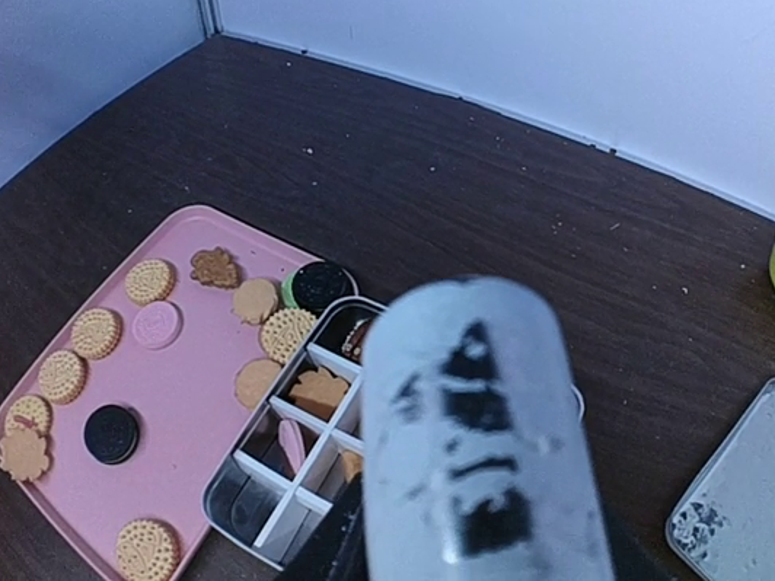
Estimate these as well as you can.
On the horizontal axis of the image, the pink tray at (178, 388) is positioned relative to the gripper on the left.
Best lateral move for the gripper to line up with the round golden cookie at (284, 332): left.
